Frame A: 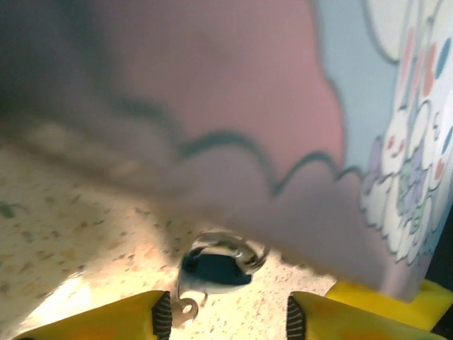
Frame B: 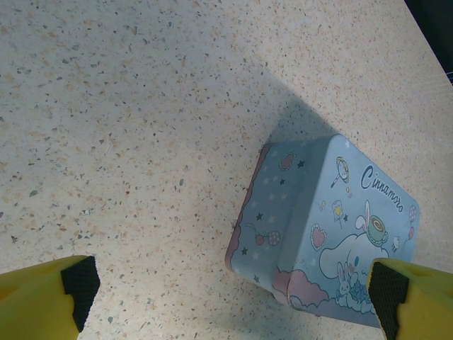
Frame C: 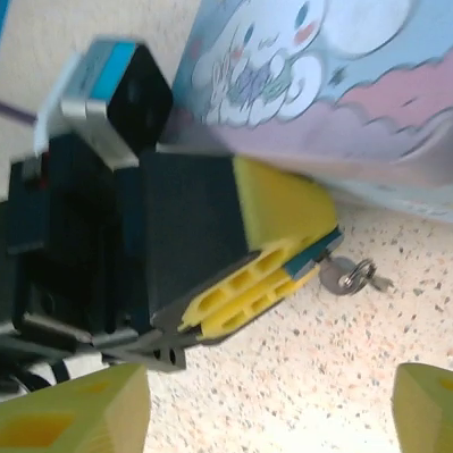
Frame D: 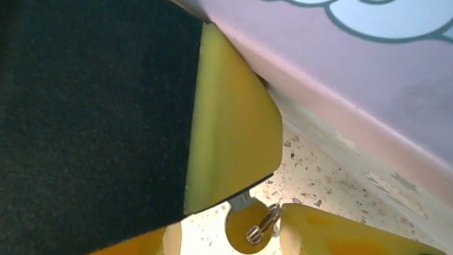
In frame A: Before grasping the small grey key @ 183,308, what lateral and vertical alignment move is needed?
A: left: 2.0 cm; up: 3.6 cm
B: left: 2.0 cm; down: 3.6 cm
B: left: 2.0 cm; down: 3.6 cm
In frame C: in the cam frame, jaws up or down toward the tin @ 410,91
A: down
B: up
B: up
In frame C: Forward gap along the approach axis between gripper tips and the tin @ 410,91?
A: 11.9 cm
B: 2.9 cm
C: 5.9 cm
B: 2.9 cm
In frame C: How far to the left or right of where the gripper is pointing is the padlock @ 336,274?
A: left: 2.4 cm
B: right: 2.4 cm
B: right: 2.4 cm
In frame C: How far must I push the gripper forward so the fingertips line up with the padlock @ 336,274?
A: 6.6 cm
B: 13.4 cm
A: 6.6 cm
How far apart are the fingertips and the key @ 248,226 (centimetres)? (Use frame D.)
0.6 cm
